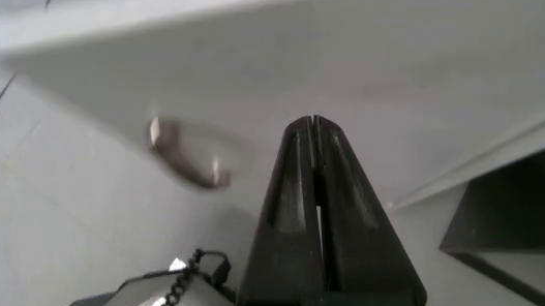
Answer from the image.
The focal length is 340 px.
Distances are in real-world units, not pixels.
Prompt: Compute the norm of the vector from the point at <14, 157> to the point at <40, 187>.
Response: Approx. 14.0 cm

Prompt: Depth to the point at <485, 274>, please.
Response: Approx. 83.9 cm

Prompt: Is the point at <40, 187> more than 200 cm from where the picture was taken?
Response: No

Prompt: Are the camera and the point at <517, 262> separated by more than 110 cm?
Response: No

Prompt: What's the range from the camera to the point at <21, 185>?
Response: Approx. 106.9 cm

